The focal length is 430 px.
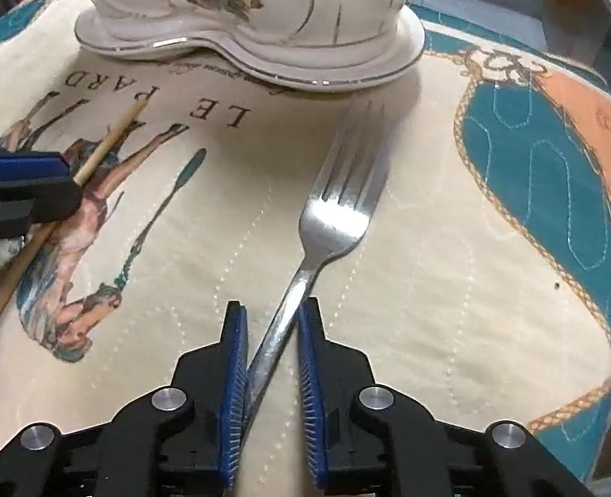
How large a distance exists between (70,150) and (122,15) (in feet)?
0.226

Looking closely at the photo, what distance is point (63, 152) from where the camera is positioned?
16.3 cm

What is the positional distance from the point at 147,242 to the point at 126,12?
0.364ft

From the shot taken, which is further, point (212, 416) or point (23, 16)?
point (23, 16)

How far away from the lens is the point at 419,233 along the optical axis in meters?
0.148

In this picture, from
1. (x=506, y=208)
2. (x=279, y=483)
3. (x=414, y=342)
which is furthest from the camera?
(x=506, y=208)

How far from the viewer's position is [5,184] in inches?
4.64

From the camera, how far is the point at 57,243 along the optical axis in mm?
142

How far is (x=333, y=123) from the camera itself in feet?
0.586

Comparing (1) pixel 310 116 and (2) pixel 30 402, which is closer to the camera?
(2) pixel 30 402

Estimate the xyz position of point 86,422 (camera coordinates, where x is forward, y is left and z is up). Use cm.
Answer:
(11.0, 6.4, -5.3)

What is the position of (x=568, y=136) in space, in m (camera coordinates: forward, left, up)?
(0.175, -0.127, 0.050)

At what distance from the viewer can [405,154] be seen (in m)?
0.169

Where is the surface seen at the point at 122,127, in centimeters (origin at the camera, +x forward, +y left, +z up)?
(17.5, 8.1, 5.3)

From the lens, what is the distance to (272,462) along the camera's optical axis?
0.107 metres

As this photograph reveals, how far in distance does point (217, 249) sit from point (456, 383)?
0.289 feet

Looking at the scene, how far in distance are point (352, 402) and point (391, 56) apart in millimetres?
144

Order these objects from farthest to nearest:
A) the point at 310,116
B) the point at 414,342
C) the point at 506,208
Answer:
the point at 310,116
the point at 506,208
the point at 414,342

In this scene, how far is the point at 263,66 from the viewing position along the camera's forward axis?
0.164m

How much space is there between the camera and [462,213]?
0.501 feet

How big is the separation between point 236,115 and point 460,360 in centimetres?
13.3

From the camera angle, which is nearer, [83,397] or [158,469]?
[158,469]

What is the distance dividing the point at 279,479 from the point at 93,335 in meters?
0.072
